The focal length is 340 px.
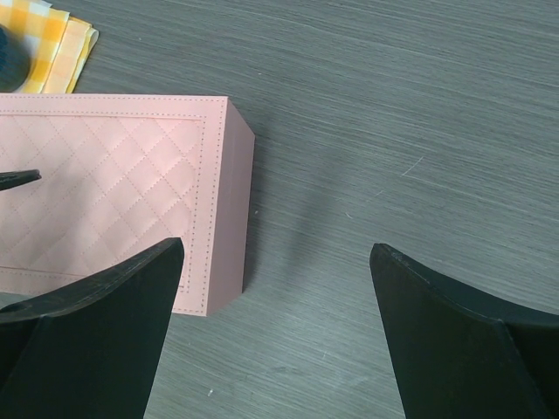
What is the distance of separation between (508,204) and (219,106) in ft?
0.94

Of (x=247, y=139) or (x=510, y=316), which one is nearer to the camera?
(x=510, y=316)

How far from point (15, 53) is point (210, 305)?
1.249ft

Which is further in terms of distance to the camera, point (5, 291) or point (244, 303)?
point (244, 303)

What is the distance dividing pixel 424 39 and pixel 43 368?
1.331ft

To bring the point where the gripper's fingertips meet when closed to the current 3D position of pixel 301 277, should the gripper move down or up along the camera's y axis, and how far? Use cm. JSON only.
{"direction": "down", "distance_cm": 5.2}

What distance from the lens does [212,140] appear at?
266 mm

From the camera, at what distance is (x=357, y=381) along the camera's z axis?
334 millimetres

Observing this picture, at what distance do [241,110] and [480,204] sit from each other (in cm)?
26.4

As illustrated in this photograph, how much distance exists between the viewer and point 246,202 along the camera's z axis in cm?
34.9

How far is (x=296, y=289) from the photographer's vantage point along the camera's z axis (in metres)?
0.35

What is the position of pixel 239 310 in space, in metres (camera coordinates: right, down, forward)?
(-0.043, 0.106, 0.357)

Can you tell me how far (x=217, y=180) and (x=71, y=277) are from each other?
0.469ft

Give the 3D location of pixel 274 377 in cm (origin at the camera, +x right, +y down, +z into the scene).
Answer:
(-0.6, 17.1, 34.6)

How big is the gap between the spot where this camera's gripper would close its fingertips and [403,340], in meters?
0.06

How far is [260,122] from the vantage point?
0.37 m

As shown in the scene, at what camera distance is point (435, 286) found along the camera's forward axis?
0.305ft

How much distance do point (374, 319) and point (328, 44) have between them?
0.953 feet

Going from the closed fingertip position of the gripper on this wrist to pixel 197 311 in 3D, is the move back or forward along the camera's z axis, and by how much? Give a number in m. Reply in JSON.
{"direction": "forward", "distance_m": 0.105}

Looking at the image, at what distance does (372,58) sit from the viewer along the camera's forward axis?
35.9 cm

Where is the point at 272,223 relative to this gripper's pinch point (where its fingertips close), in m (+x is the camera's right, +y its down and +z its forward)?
(-0.005, -0.002, 0.210)

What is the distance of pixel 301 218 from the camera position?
1.167 feet

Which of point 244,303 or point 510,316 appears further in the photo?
point 244,303

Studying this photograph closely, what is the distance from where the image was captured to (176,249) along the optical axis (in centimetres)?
14.6

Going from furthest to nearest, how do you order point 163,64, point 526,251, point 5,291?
point 163,64, point 526,251, point 5,291

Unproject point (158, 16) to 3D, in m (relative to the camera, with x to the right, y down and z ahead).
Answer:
(-0.144, -0.228, 0.400)

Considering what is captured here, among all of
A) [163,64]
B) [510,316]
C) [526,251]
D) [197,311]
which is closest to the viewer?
[510,316]
